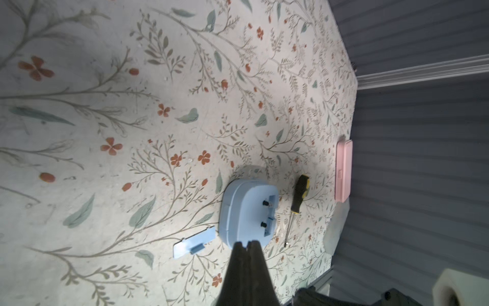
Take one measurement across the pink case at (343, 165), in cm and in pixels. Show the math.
Actual size ≈ 19.8 cm
Opposite edges: (342, 202), (344, 140)
Size in pixels = √((344 - 342)² + (202 - 140)²) = 62 px
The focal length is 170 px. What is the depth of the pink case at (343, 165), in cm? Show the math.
Depth = focal length · actual size / size in pixels = 170 · 19.8 / 62 = 54.3 cm
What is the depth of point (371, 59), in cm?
61.0
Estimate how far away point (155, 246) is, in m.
0.18
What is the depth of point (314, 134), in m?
0.44
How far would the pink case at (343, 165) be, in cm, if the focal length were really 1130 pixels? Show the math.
Depth = focal length · actual size / size in pixels = 1130 · 19.8 / 62 = 360.9 cm
